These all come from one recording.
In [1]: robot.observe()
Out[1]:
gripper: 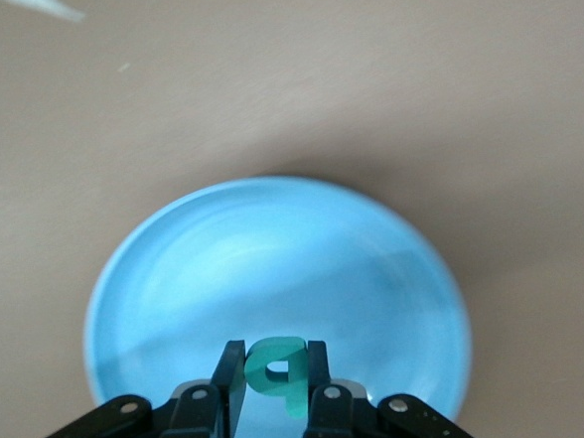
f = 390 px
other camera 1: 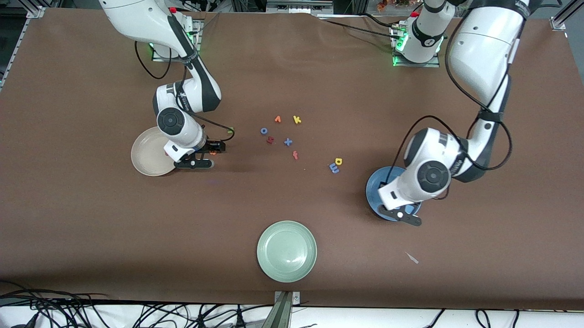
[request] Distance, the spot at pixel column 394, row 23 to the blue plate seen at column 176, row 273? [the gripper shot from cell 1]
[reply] Roughly 16.8 centimetres.
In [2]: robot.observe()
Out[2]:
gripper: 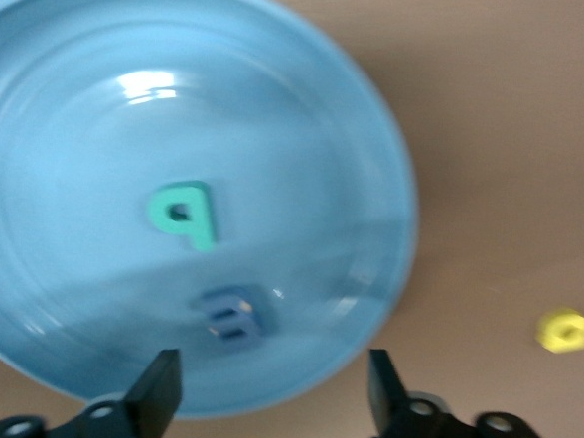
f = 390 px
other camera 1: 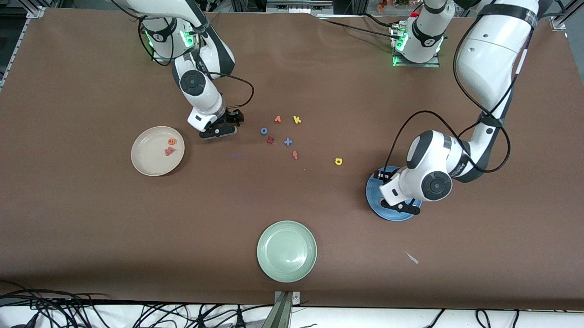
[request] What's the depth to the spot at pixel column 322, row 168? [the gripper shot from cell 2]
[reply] About 16.2 centimetres.
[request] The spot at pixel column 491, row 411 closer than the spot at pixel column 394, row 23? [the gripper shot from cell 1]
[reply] no
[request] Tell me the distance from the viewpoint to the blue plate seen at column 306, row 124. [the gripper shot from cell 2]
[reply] 15.3 centimetres or so.
